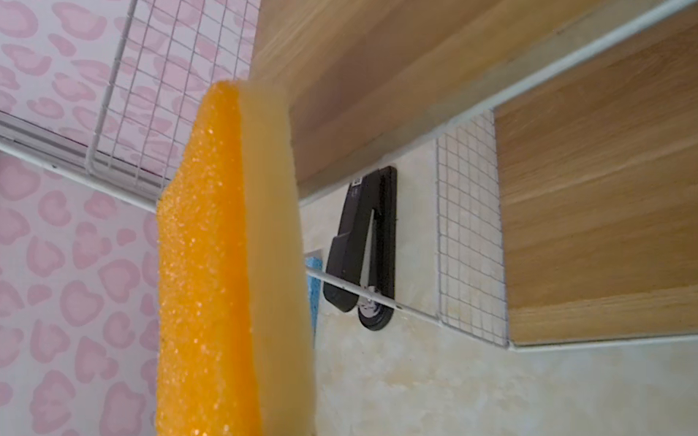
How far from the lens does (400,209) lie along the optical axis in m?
0.510

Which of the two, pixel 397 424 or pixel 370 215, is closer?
pixel 397 424

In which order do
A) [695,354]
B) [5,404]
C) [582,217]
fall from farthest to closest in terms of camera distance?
[5,404]
[582,217]
[695,354]

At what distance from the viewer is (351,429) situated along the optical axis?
470 millimetres

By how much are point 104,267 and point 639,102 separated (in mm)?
763

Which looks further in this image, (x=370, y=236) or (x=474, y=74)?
(x=370, y=236)

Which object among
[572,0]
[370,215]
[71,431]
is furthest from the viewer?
[71,431]

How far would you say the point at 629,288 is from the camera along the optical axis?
0.334 meters

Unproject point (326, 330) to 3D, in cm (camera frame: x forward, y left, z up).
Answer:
(53.5, 3.0, -11.4)

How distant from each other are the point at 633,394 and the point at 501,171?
0.167m

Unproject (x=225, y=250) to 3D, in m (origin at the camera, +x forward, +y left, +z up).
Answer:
(0.097, 0.026, -0.006)

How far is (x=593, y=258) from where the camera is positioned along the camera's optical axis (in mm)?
354

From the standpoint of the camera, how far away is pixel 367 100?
0.171 m

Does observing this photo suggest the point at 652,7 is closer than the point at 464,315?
Yes

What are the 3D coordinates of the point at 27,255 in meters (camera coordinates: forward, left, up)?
(0.709, 0.524, -0.059)

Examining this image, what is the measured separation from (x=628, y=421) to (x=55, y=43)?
0.670 meters

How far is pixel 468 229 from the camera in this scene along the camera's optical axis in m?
0.444

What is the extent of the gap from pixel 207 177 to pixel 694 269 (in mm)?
301

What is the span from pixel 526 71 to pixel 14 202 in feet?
2.714

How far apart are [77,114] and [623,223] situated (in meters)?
0.705

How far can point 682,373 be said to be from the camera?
315 millimetres

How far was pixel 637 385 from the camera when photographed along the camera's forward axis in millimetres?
328

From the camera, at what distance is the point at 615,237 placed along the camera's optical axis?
0.349 meters
